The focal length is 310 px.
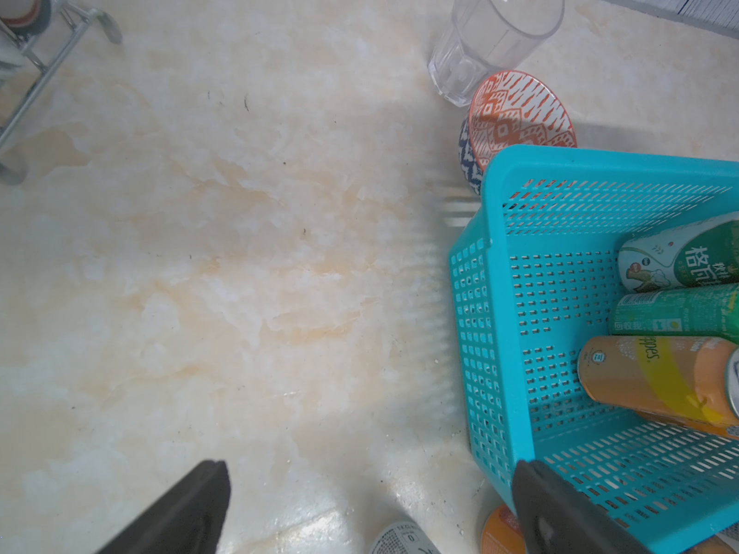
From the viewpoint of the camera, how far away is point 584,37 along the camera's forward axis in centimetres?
40.6

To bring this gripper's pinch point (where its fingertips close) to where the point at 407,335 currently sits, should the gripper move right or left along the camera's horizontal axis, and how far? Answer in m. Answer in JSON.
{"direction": "right", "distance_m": 0.036}

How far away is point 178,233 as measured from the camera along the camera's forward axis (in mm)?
223

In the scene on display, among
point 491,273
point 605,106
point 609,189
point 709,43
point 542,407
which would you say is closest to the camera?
point 491,273

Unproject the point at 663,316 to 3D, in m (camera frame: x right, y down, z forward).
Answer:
(0.273, 0.034, 0.295)

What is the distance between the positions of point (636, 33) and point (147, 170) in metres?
0.612

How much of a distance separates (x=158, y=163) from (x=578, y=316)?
414 mm

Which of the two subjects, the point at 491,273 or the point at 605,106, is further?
the point at 605,106

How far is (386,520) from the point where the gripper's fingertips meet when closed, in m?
0.200

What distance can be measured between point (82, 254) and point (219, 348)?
106mm

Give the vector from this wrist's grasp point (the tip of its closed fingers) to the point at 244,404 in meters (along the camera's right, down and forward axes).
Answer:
(-0.089, 0.034, 0.129)

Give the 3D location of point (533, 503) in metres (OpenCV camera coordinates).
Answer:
(0.043, 0.055, 0.080)

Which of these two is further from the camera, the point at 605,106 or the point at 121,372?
the point at 605,106

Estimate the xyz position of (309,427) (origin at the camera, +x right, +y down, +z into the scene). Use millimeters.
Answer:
(-46, 109, 235)

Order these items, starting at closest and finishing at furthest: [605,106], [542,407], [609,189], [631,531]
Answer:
[631,531], [609,189], [542,407], [605,106]

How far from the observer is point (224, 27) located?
0.256 m

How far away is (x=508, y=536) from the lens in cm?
24.4

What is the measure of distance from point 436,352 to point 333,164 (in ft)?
0.588

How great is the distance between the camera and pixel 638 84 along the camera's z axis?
0.431m

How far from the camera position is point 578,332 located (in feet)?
1.105

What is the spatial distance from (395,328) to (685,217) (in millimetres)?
329

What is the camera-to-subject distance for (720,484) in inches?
9.92

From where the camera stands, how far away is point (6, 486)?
0.569ft

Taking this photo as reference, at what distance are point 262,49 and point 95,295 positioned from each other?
220mm

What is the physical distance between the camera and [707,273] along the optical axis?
0.284m

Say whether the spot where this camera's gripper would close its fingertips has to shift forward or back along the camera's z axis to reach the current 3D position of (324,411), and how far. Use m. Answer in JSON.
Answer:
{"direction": "forward", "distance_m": 0.147}
